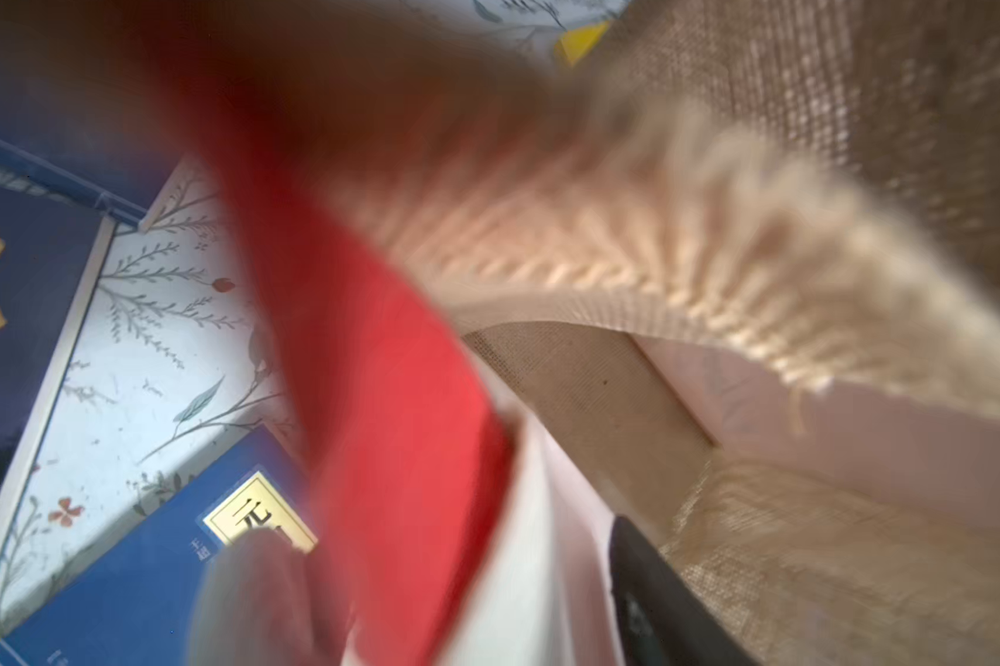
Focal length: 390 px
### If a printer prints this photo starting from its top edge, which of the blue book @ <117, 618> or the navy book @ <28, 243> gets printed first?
The navy book.

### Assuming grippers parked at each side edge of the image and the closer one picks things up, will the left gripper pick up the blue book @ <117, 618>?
Yes.

